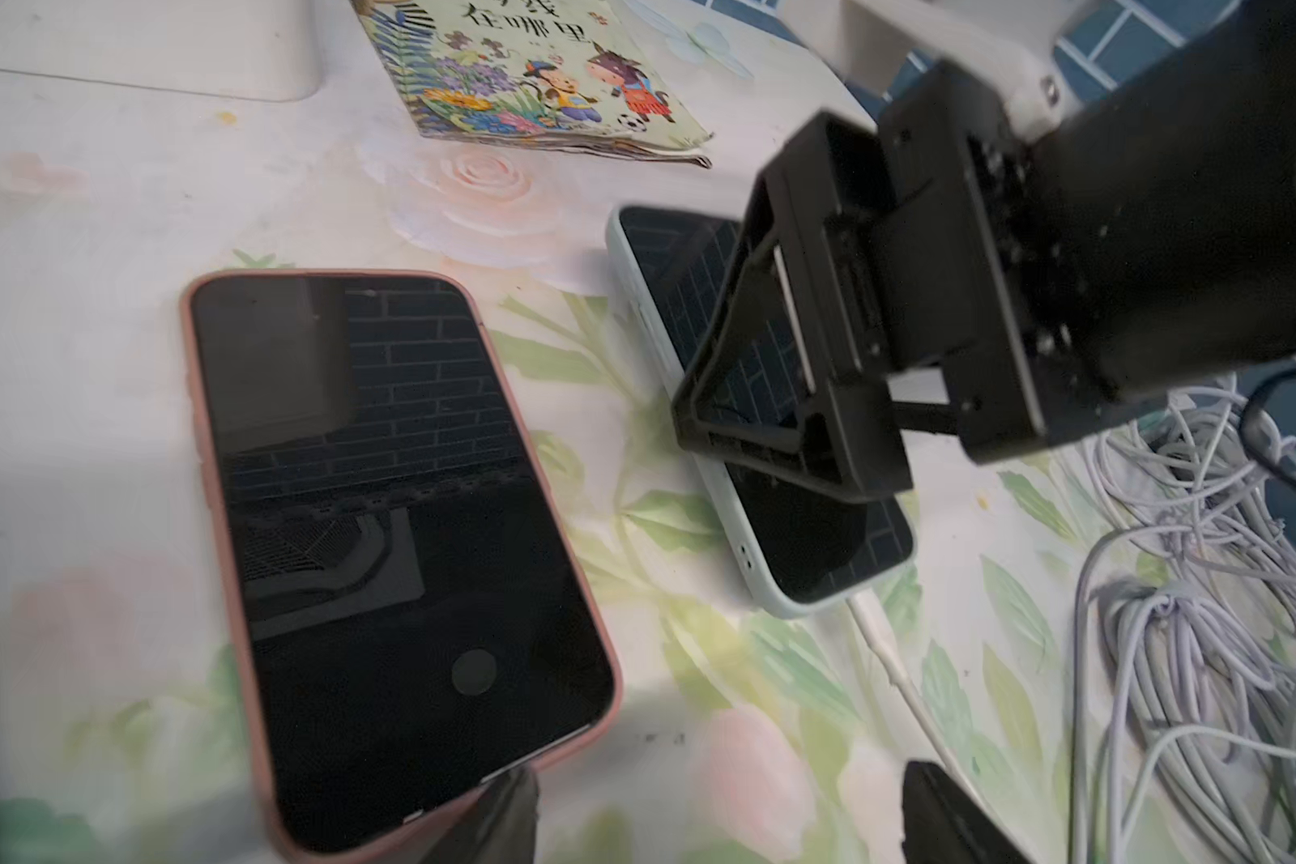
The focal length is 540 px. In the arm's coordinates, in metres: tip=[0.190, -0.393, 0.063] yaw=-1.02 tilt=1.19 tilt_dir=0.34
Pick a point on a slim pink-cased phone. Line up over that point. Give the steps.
Slim pink-cased phone: at (308, 860)
Going straight down, the gripper lands at: (621, 815)
Offset right in the picture ≈ -0.062 m
Offset up in the picture ≈ -0.010 m
Picture right, in the arm's axes = (cos(yaw), sin(yaw)) = (cos(-1.02), sin(-1.02)) = (0.523, -0.852)
Picture up, in the arm's axes = (-sin(yaw), cos(yaw)) = (0.852, 0.523)
Move = offset right * picture right + offset up * picture up = -0.062 * (0.523, -0.852) + (-0.010) * (0.852, 0.523) = (-0.041, 0.048) m
Target = tip + move = (0.190, -0.393) + (-0.041, 0.048) = (0.149, -0.345) m
Length of the move = sqrt((-0.041)^2 + 0.048^2) = 0.063 m
Lined up to begin with (within 0.02 m)? 0.063 >= 0.02, so no
